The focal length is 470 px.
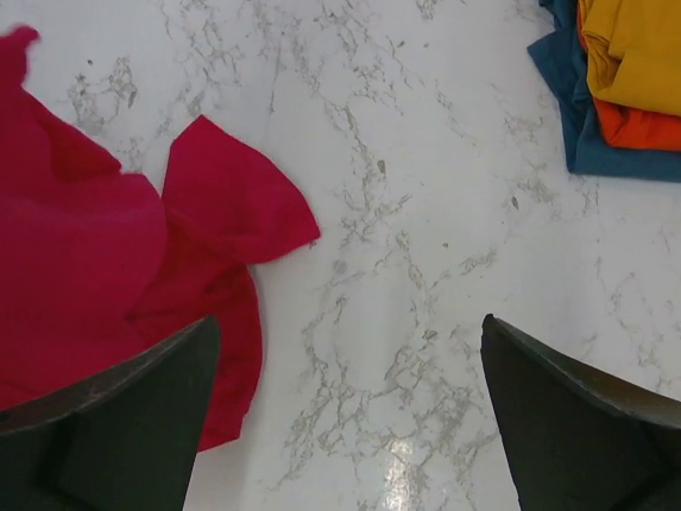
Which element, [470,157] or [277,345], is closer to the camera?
[277,345]

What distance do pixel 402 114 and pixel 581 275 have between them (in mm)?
225

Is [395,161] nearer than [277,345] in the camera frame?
No

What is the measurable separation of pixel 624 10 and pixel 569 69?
73 mm

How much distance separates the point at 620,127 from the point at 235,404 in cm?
40.4

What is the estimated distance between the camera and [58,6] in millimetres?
490

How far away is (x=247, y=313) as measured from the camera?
38.0cm

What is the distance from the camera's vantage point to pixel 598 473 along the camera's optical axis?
0.077m

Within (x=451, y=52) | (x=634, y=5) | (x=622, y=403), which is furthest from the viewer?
(x=451, y=52)

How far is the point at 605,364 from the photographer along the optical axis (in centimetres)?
38.3

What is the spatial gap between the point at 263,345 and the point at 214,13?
352mm

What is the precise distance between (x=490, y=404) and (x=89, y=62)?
495 mm

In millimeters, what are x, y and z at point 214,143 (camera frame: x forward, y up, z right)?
(432, 103, -115)

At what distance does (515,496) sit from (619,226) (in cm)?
25.9

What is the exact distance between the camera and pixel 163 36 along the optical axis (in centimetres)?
48.1

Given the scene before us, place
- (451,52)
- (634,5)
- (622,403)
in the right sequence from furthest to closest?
(451,52)
(634,5)
(622,403)

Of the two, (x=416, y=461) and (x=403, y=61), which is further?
(x=403, y=61)

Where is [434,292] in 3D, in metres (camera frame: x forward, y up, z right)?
(0.400, -0.032, 0.082)

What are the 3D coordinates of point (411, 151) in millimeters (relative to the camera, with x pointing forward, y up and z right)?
(444, 99, 68)

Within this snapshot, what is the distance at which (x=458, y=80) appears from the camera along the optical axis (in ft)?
1.545

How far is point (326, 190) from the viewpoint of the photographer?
429mm

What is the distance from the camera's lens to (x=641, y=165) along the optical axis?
0.419 m

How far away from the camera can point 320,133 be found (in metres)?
0.448
